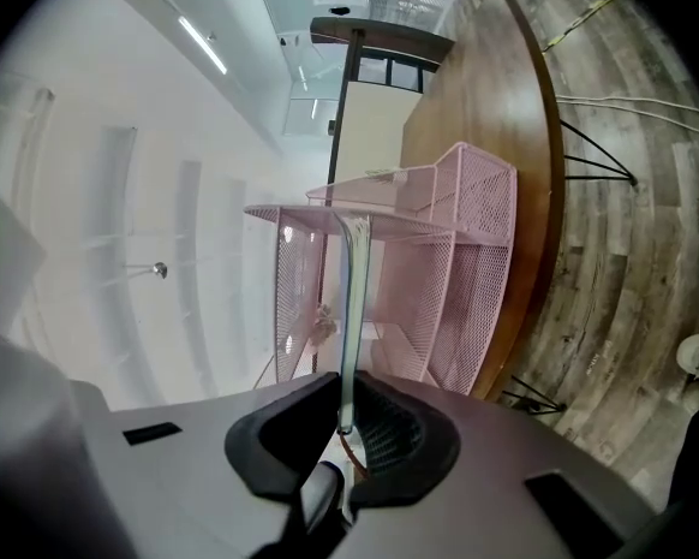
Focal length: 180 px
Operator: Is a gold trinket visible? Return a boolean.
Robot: false
